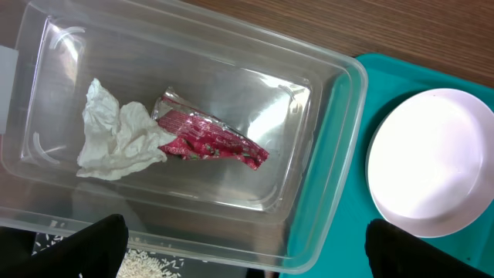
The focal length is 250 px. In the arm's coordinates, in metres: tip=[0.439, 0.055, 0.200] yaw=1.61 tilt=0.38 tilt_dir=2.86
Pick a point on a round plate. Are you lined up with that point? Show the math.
Round plate: at (431, 153)
Spot straight below the gripper: (226, 156)
Offset right in the picture ≈ 0.263 m
Offset up in the picture ≈ -0.001 m
Picture right, in the arm's axes = (cos(yaw), sin(yaw)) = (cos(1.61), sin(1.61)) = (-0.039, 0.999)
Picture up, in the arm's axes = (-sin(yaw), cos(yaw)) = (-0.999, -0.039)
Move = offset right · picture right + offset up · picture up = 0.263 · (-0.039, 0.999) + (-0.001) · (-0.999, -0.039) = (-0.009, 0.263) m
Goal = tip + move = (0.439, 0.055) + (-0.009, 0.263) = (0.430, 0.318) m
Length of the move = √((-0.009)² + 0.263²) = 0.263 m
Lined up (within 0.02 m)? 0.263 ≥ 0.02, so no
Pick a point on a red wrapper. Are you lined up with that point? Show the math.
Red wrapper: at (208, 140)
Spot straight below the gripper: (226, 156)
Offset right in the picture ≈ -0.018 m
Offset up in the picture ≈ 0.018 m
Picture right, in the arm's axes = (cos(yaw), sin(yaw)) = (cos(1.61), sin(1.61)) = (-0.039, 0.999)
Picture up, in the arm's axes = (-sin(yaw), cos(yaw)) = (-0.999, -0.039)
Move = offset right · picture right + offset up · picture up = -0.018 · (-0.039, 0.999) + 0.018 · (-0.999, -0.039) = (-0.017, -0.019) m
Goal = tip + move = (0.439, 0.055) + (-0.017, -0.019) = (0.422, 0.036) m
Length of the move = √((-0.017)² + (-0.019)²) = 0.025 m
Lined up (within 0.02 m)? 0.025 ≥ 0.02, so no
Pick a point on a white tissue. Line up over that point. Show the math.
White tissue: at (126, 136)
Spot straight below the gripper: (226, 156)
Offset right in the picture ≈ -0.096 m
Offset up in the picture ≈ 0.023 m
Picture right, in the arm's axes = (cos(yaw), sin(yaw)) = (cos(1.61), sin(1.61)) = (-0.039, 0.999)
Picture up, in the arm's axes = (-sin(yaw), cos(yaw)) = (-0.999, -0.039)
Move = offset right · picture right + offset up · picture up = -0.096 · (-0.039, 0.999) + 0.023 · (-0.999, -0.039) = (-0.019, -0.097) m
Goal = tip + move = (0.439, 0.055) + (-0.019, -0.097) = (0.420, -0.042) m
Length of the move = √((-0.019)² + (-0.097)²) = 0.099 m
Lined up already (within 0.02 m)? 0.099 ≥ 0.02, so no
